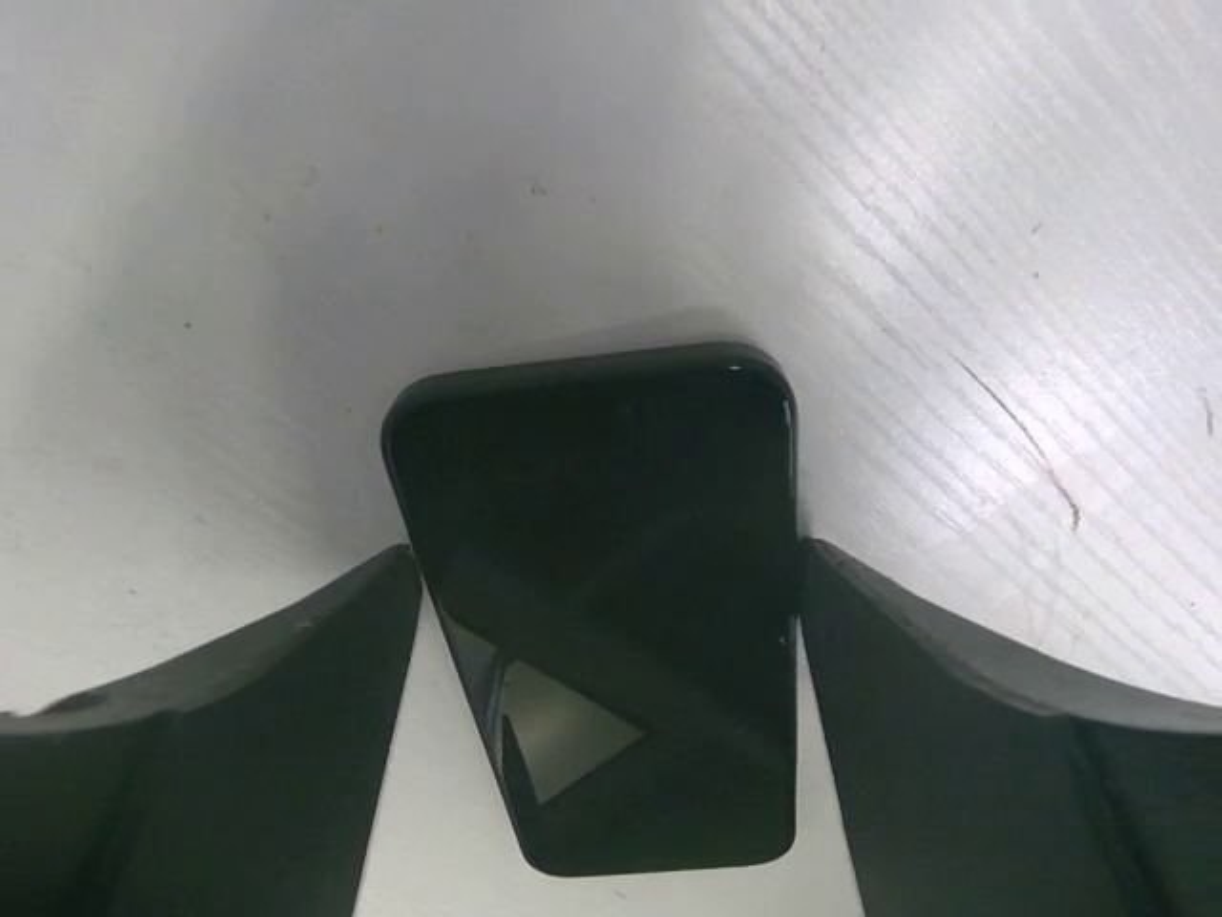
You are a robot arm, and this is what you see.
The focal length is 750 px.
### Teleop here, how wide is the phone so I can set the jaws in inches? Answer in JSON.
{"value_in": 2.7}

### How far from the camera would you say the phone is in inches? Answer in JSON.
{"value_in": 5.3}

